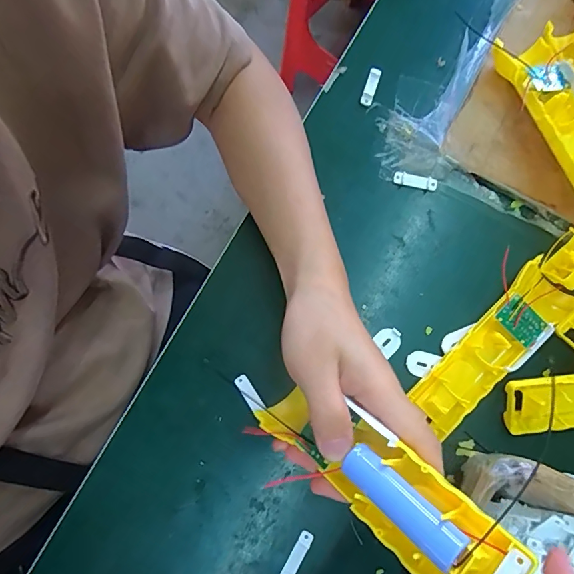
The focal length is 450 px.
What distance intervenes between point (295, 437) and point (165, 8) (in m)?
0.26

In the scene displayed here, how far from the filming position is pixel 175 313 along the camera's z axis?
19.06 inches

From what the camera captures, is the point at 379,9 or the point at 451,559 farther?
the point at 379,9

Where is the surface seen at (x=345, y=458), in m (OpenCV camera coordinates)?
(0.030, 0.086, 0.220)

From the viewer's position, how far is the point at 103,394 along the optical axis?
41.1 centimetres

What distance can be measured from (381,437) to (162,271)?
0.34 m

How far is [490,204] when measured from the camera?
0.38 metres

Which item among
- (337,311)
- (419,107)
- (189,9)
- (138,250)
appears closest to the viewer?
(337,311)

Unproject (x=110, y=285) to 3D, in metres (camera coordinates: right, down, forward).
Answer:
(-0.159, 0.000, 0.428)

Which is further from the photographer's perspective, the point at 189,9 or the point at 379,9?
the point at 379,9

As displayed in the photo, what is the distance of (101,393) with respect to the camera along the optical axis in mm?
410

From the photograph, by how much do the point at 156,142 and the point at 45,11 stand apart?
0.519 ft

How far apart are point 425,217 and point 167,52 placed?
22.5cm

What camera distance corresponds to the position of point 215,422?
1.114 feet

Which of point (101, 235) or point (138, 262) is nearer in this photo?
point (101, 235)

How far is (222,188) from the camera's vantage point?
1.18m

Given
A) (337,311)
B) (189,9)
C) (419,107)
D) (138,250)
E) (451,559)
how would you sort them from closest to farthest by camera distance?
(451,559)
(337,311)
(189,9)
(419,107)
(138,250)

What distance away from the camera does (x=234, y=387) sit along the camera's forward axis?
34.5cm

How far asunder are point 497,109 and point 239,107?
227 millimetres

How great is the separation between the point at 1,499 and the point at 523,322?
0.44 metres

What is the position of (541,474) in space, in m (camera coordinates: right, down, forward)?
(0.150, 0.111, 0.249)

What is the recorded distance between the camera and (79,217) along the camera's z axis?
33.3 centimetres

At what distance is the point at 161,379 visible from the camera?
355 mm
